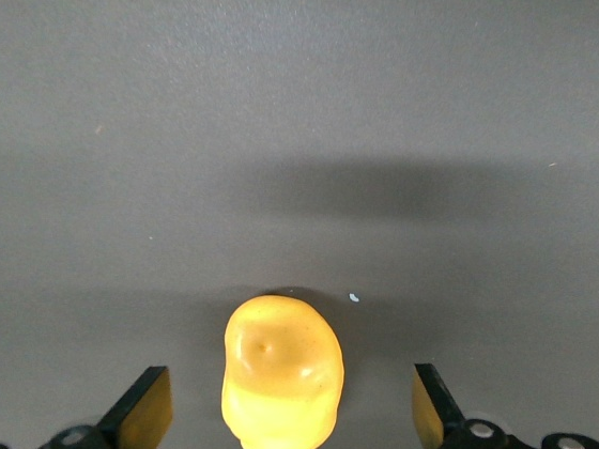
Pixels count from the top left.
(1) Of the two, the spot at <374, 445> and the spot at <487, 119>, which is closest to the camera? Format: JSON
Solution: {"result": "spot at <487, 119>"}
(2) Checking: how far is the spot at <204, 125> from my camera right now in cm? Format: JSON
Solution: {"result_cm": 21.7}
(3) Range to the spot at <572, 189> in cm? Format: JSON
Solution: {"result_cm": 21.4}
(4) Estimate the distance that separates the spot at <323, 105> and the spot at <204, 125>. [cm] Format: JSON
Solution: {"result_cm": 6.2}
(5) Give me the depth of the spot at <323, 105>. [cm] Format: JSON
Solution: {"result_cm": 21.1}
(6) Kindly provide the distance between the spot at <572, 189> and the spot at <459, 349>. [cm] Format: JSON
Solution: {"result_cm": 11.0}
